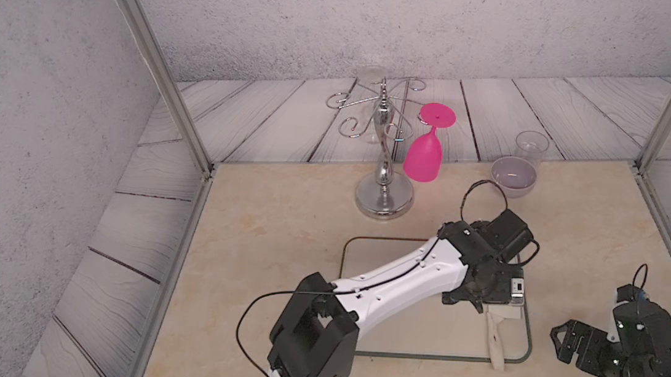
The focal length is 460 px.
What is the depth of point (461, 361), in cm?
89.0
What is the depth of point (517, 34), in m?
0.994
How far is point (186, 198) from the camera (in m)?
1.190
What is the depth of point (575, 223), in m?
1.116
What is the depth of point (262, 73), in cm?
107.5
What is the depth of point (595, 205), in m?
1.156
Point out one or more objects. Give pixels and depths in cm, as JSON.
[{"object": "silver metal cup rack", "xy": [386, 193], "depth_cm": 115.2}, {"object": "purple translucent bowl", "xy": [512, 176], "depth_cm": 116.7}, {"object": "clear plastic cup", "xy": [533, 144], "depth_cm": 121.7}, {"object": "pink plastic goblet", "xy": [423, 162], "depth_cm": 103.5}]
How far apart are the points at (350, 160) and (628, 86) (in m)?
0.713
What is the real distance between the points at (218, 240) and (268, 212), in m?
0.133
